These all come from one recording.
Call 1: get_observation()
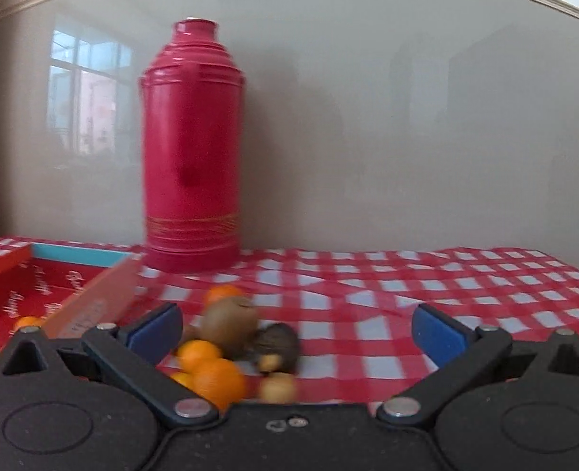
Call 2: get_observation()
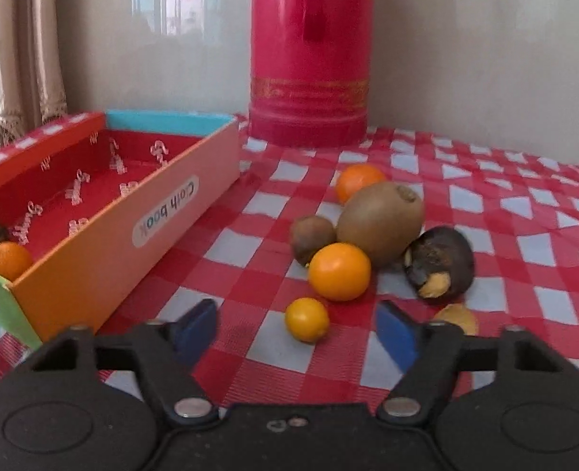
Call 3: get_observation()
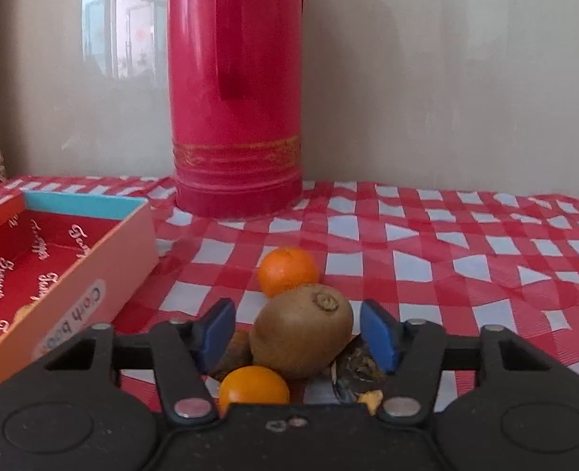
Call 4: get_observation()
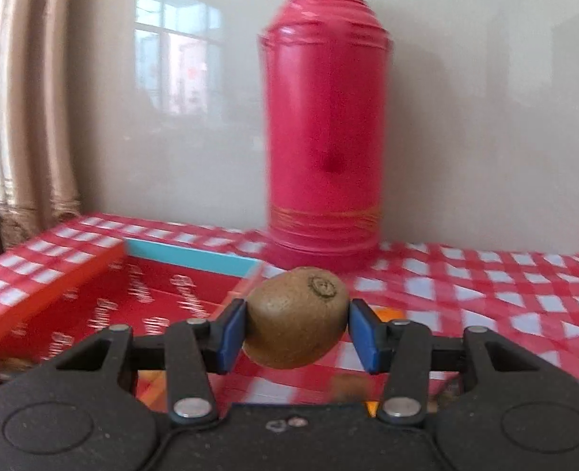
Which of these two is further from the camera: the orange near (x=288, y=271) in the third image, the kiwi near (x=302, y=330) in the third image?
the orange
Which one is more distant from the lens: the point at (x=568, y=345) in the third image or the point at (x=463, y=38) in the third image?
the point at (x=463, y=38) in the third image
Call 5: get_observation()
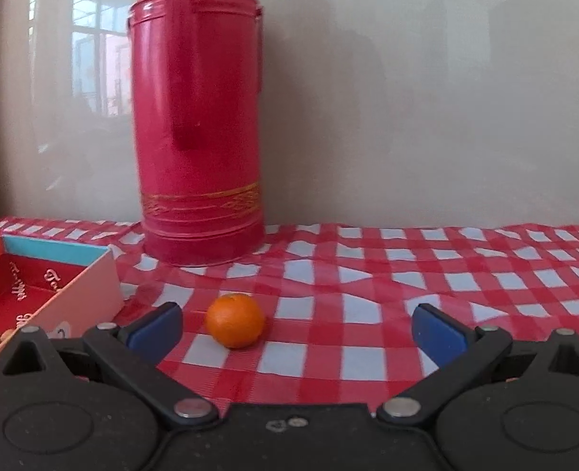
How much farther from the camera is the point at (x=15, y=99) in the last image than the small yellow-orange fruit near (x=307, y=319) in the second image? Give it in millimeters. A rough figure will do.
323 mm
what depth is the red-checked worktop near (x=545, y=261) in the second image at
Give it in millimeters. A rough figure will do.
214 mm
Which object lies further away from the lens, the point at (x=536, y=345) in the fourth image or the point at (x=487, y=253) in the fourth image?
the point at (x=487, y=253) in the fourth image
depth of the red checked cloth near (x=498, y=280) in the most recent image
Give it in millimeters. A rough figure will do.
310 mm
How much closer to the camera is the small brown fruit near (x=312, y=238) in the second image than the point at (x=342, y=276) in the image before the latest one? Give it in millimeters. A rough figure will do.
193 mm
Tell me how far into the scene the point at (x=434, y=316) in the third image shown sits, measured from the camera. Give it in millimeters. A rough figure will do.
223 mm
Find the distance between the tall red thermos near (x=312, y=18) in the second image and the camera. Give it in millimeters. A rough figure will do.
293 mm
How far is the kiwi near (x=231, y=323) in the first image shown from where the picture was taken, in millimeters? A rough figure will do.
269 mm
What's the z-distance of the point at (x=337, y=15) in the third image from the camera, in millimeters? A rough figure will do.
378 mm
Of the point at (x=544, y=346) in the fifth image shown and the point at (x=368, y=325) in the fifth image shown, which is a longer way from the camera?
the point at (x=368, y=325) in the fifth image shown
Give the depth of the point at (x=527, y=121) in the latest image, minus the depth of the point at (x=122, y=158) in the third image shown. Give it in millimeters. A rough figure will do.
-117 mm
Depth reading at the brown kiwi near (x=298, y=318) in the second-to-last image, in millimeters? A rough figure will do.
116 mm
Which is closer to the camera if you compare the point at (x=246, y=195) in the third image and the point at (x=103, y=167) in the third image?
the point at (x=246, y=195) in the third image
